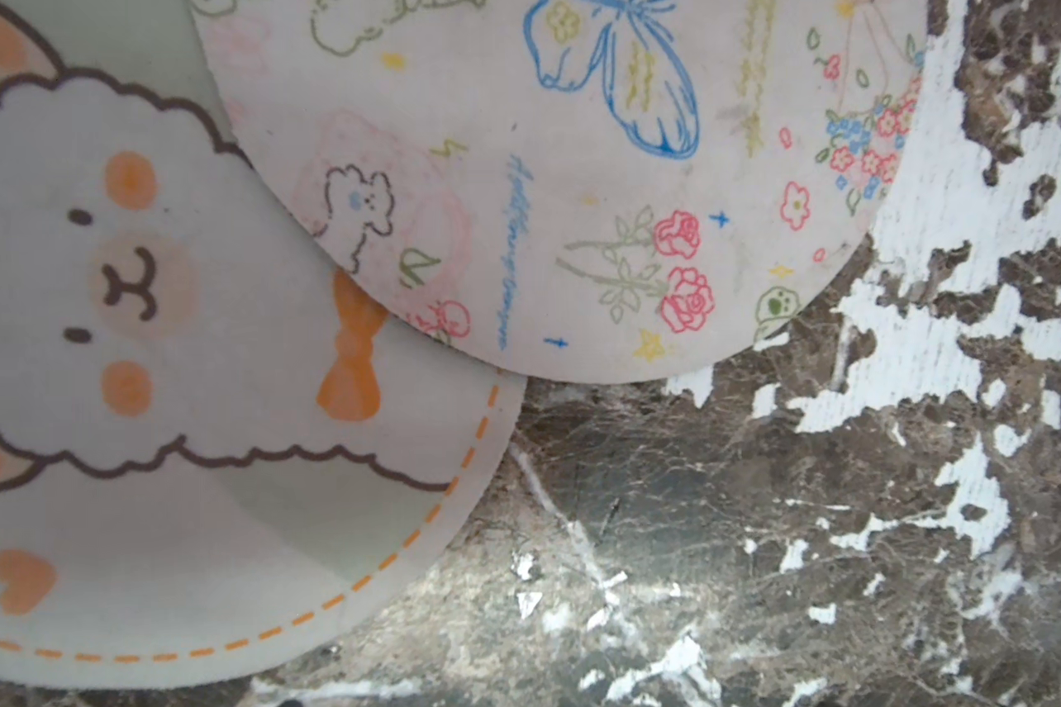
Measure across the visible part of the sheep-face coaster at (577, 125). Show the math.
Real size ≈ 16.8 cm
Opposite edges: (247, 151), (904, 151)
Apparent size = 904 - 247 = 657 px
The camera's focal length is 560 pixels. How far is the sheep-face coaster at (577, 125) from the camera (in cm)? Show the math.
Distance = focal length * real size / apparent size = 560 * 16.8 / 657 = 14.3 cm
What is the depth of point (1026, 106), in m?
0.167
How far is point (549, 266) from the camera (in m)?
0.137
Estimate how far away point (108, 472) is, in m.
0.123
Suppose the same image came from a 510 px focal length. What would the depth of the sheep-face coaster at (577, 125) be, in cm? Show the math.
Distance = focal length * real size / apparent size = 510 * 16.8 / 657 = 13.0 cm
